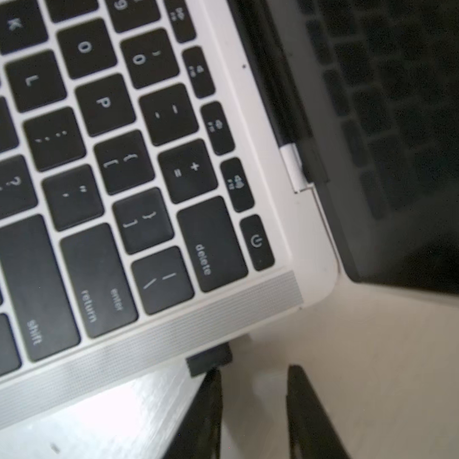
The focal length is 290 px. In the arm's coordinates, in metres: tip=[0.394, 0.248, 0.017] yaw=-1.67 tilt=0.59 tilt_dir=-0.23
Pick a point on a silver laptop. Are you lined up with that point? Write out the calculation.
Silver laptop: pixel (129, 155)
Spot straight below the gripper: (247, 386)
Offset right in the image ≈ -0.040 m
Offset up in the image ≈ 0.070 m
Image right, in the arm's axes = (cos(yaw), sin(yaw)) = (cos(-1.67), sin(-1.67)) = (-0.099, -0.995)
Image up, in the arm's axes = (-sin(yaw), cos(yaw)) = (0.995, -0.099)
Move = offset right * image right + offset up * image up = -0.040 * (-0.099, -0.995) + 0.070 * (0.995, -0.099) = (0.074, 0.033) m
New position = tip + move = (0.394, 0.248) + (0.074, 0.033) = (0.468, 0.281) m
Distance to move = sqrt(0.074^2 + 0.033^2) = 0.081 m
Lined up (within 0.02 m)? 0.081 >= 0.02, so no
